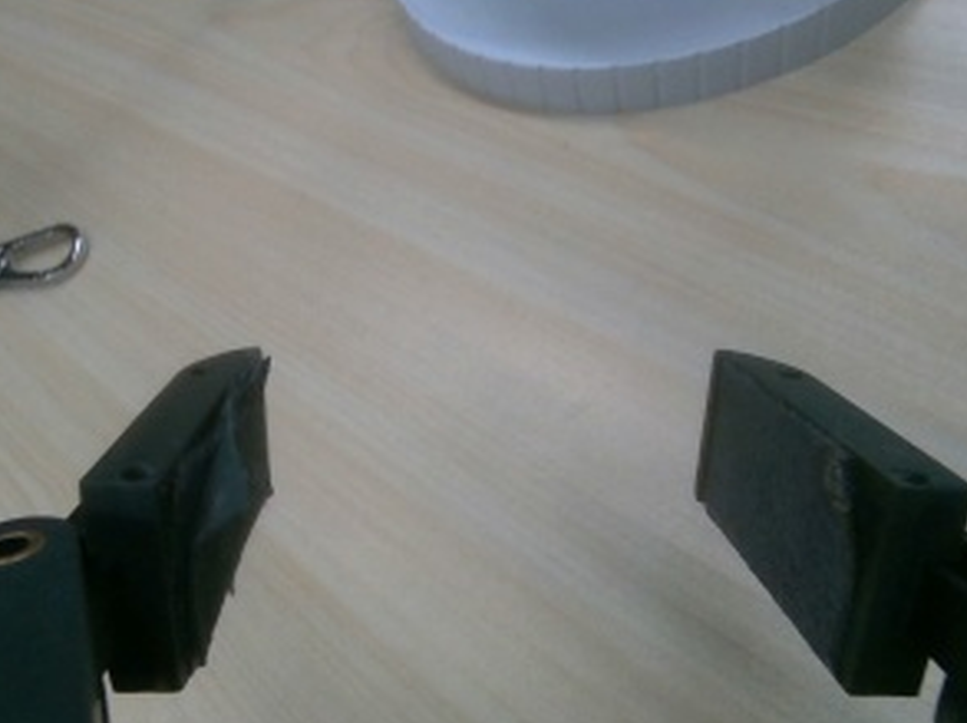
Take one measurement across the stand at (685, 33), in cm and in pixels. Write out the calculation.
Physical span ≈ 12.9 cm
Endpoints: (410, 33), (863, 33)
Apparent span = 863 − 410 = 453 px
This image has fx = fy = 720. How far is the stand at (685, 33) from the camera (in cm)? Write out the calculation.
Distance = focal length × physical span ÷ apparent span = 720 × 12.9 ÷ 453 = 20.5 cm
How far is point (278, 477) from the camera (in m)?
0.180
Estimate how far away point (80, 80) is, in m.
0.293
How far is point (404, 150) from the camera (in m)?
0.219
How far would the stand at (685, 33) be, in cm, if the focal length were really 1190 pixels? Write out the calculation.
Distance = focal length × physical span ÷ apparent span = 1190 × 12.9 ÷ 453 = 33.9 cm
